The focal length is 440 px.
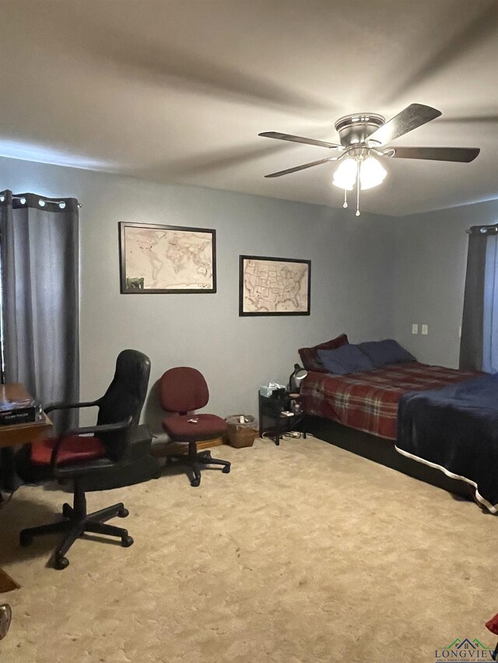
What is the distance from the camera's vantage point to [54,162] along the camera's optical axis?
319 cm

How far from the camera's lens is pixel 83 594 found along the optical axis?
2047 mm

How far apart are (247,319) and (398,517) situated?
220 cm

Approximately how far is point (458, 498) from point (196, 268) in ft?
8.82

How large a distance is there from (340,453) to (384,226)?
2813mm

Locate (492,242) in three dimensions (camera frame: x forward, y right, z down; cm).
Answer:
(432, 237, -87)

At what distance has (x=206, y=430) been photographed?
129 inches

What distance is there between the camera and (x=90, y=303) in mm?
3467

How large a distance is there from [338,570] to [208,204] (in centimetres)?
303

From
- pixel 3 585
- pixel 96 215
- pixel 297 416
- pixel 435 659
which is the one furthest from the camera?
pixel 297 416

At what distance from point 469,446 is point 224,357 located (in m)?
2.15

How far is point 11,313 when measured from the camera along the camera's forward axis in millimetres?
3000

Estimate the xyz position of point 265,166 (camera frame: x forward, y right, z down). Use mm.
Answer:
(3230, 122, -1199)

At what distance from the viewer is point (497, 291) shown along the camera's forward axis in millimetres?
4285

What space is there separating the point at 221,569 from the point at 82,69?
94.6 inches

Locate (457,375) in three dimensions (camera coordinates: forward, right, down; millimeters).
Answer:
(4340, 2040, 426)

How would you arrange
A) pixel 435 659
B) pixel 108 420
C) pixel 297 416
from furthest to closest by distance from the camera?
pixel 297 416 > pixel 108 420 > pixel 435 659

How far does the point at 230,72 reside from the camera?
189 cm

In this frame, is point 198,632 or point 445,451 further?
point 445,451

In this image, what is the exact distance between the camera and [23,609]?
1.95 metres

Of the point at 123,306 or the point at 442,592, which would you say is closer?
the point at 442,592

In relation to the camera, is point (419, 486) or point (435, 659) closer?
point (435, 659)

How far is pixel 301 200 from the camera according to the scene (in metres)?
4.46
